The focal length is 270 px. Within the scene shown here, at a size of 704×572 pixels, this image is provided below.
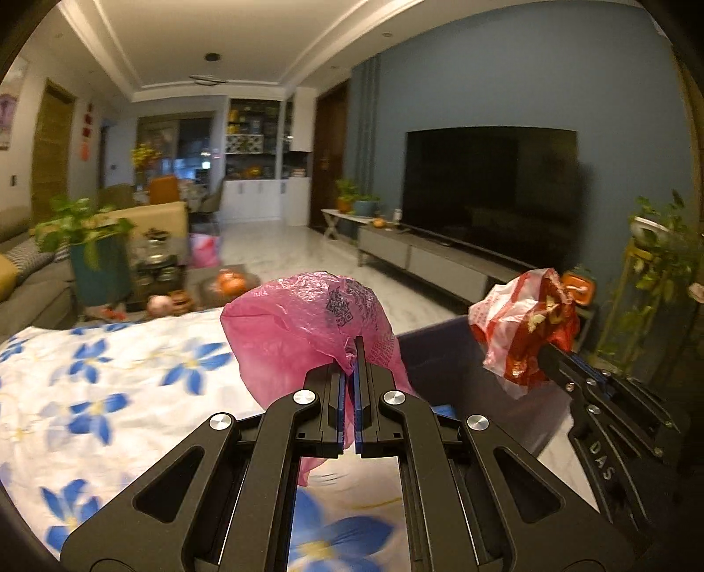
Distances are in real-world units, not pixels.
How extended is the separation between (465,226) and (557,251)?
0.673m

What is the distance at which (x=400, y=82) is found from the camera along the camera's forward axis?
2.059 meters

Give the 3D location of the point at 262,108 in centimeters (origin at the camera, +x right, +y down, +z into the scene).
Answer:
(-154.8, -306.7, 387.4)

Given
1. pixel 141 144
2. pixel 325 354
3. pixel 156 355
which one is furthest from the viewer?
pixel 141 144

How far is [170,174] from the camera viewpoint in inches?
142.51

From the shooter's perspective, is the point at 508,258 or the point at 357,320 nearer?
the point at 357,320

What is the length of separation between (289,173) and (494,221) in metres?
3.710

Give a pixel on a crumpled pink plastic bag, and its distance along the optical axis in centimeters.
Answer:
[308,326], 10.0 centimeters

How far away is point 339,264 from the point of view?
2.515 meters

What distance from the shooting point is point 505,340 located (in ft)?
0.452

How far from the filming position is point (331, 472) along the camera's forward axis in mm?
170

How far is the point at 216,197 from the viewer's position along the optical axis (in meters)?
3.079

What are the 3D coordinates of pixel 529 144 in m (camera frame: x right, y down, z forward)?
(1.013, -0.766, 1.114)

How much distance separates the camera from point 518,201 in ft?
4.180

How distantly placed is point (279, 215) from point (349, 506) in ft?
15.849

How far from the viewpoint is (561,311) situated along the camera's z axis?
0.384ft

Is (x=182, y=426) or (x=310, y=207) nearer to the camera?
(x=182, y=426)

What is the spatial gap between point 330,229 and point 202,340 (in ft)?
10.159
